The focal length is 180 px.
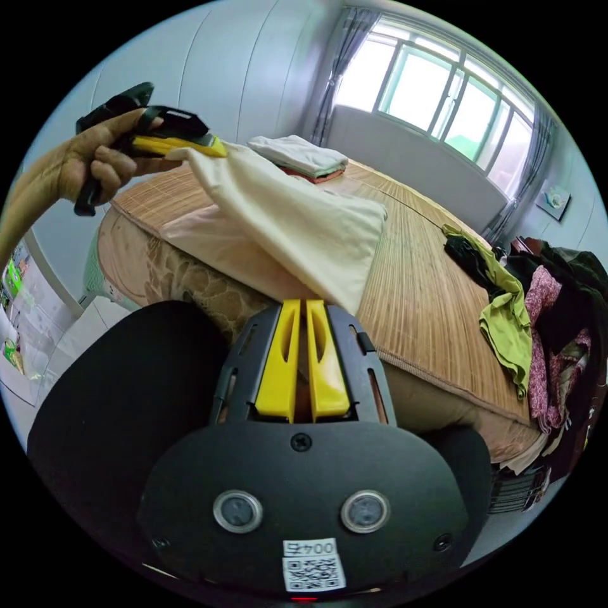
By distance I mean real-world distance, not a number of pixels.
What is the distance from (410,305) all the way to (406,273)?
0.105 metres

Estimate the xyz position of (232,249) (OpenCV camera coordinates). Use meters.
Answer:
(-0.113, -0.095, 0.252)

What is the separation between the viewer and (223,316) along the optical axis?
10.18 inches

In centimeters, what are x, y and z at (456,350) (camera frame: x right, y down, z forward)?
(30.1, 7.9, 26.8)

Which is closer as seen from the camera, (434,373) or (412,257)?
(434,373)

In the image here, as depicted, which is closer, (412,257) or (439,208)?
(412,257)

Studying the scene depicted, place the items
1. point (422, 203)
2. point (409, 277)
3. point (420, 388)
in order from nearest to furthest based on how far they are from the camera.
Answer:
point (420, 388), point (409, 277), point (422, 203)

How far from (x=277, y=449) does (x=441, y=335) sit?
0.363 meters

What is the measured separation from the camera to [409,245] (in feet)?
1.552

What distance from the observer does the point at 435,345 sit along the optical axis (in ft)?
0.859

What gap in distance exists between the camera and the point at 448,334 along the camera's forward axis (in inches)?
11.30

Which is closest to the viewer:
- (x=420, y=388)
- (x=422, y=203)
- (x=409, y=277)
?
(x=420, y=388)

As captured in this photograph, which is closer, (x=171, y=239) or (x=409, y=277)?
(x=171, y=239)

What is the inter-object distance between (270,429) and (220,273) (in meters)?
0.262

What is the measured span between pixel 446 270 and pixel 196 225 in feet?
2.239

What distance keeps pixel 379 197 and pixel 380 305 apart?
28.66 inches

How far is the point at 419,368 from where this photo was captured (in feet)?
0.743

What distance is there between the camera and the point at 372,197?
0.682 m

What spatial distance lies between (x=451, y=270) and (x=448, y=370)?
1.379 feet

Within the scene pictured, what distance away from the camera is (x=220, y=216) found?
277mm

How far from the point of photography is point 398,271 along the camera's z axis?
366mm

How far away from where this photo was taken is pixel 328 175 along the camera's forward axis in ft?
2.284

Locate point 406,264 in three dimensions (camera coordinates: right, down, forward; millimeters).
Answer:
(260, -117, 397)
